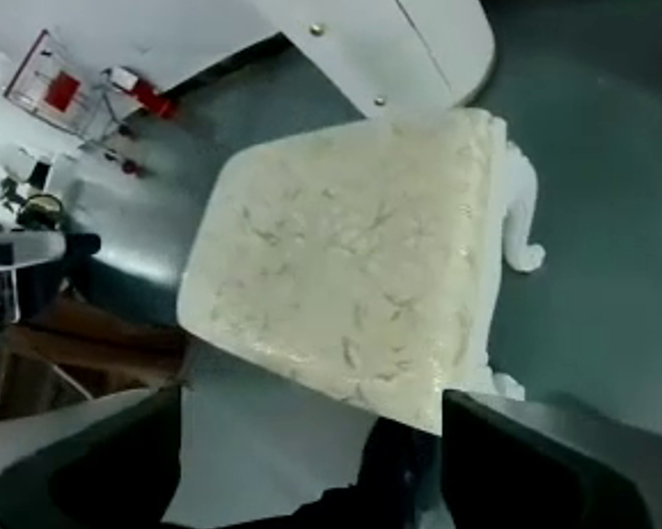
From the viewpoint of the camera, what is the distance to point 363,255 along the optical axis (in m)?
0.260

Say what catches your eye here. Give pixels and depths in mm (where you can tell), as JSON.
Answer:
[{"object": "white stool leg", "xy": [521, 223]}, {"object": "cushion", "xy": [351, 257], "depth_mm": 265}]

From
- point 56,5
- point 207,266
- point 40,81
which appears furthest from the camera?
point 40,81

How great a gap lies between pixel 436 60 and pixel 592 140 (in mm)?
323

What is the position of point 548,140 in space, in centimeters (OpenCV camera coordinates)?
(41.2, -22.3, 56.9)

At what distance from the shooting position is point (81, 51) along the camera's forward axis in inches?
57.96

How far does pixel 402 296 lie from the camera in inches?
9.25

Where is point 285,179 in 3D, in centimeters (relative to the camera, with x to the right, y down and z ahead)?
(-4.6, -8.5, 33.7)

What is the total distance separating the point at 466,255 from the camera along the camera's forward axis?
223 mm

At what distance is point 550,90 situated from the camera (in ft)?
1.934

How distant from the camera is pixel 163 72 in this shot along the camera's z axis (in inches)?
61.20

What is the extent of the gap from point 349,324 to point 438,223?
0.316ft

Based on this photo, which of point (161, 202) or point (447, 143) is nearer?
point (447, 143)

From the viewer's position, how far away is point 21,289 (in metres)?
0.247

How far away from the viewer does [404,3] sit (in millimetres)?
468

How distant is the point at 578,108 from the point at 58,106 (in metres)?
2.454

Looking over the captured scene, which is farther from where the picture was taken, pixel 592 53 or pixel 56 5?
pixel 56 5

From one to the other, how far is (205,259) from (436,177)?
0.914 feet
